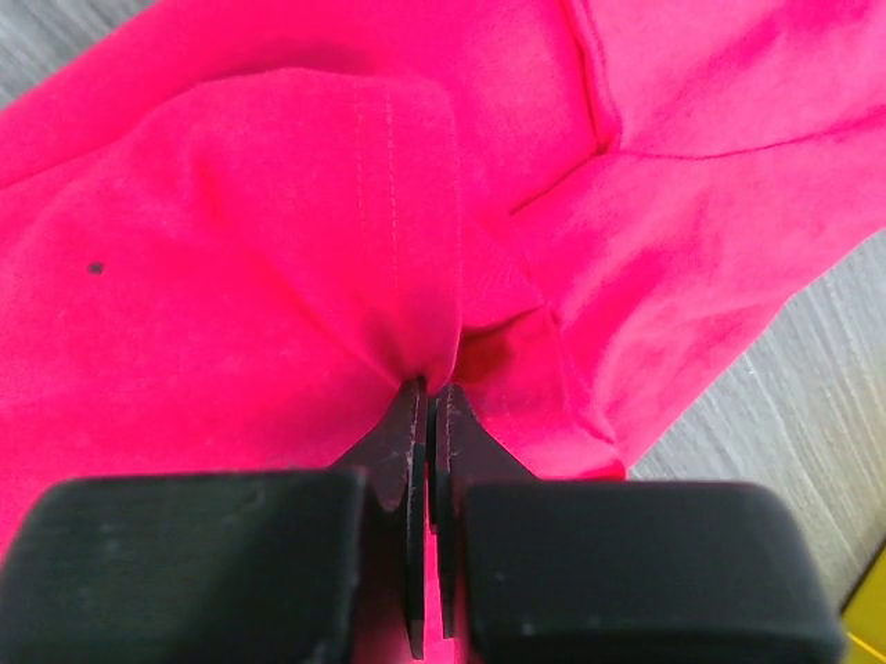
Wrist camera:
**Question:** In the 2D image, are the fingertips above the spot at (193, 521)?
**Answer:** yes

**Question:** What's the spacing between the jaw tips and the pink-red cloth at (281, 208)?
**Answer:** ~6.3 centimeters

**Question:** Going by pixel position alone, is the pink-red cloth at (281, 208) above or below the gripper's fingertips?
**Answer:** above

